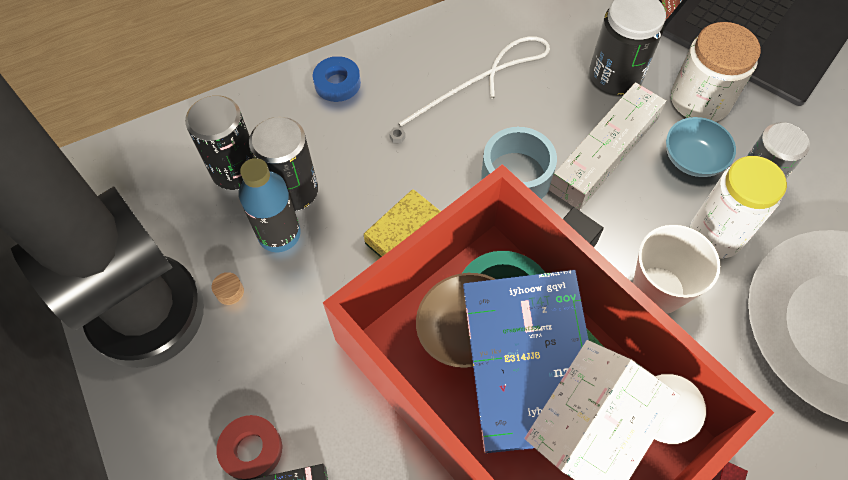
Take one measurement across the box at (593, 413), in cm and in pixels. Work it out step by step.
Actual size ≈ 9.9 cm
Edge pixels: (555, 389), (647, 447)
Size in pixels = √((647 − 555)² + (447 − 389)²) = 109 px
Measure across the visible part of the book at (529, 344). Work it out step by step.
Actual size ≈ 14.6 cm
Edge pixels: (521, 276), (538, 415)
Size in pixels = √((538 − 521)² + (415 − 276)²) = 140 px
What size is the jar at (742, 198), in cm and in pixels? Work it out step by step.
Actual size ≈ 11.8 cm
Edge pixels: (708, 239), (773, 163)
Size in pixels = √((773 − 708)² + (239 − 163)²) = 100 px
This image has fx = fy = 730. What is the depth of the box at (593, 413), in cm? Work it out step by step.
Distance from the camera = focal length × actual size ÷ size in pixels = 730 × 9.9 ÷ 109 = 66.3 cm
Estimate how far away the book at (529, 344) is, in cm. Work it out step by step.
Distance from the camera = focal length × actual size ÷ size in pixels = 730 × 14.6 ÷ 140 = 76.1 cm
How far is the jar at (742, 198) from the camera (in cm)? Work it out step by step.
Distance from the camera = focal length × actual size ÷ size in pixels = 730 × 11.8 ÷ 100 = 86.1 cm
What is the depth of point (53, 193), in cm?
59.4
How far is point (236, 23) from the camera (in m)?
1.966
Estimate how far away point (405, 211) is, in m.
0.923
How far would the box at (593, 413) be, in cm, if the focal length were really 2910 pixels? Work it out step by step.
Distance from the camera = focal length × actual size ÷ size in pixels = 2910 × 9.9 ÷ 109 = 264.3 cm
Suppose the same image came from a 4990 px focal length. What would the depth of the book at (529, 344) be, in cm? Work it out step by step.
Distance from the camera = focal length × actual size ÷ size in pixels = 4990 × 14.6 ÷ 140 = 520.4 cm
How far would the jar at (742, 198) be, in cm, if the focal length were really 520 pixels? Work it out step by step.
Distance from the camera = focal length × actual size ÷ size in pixels = 520 × 11.8 ÷ 100 = 61.4 cm
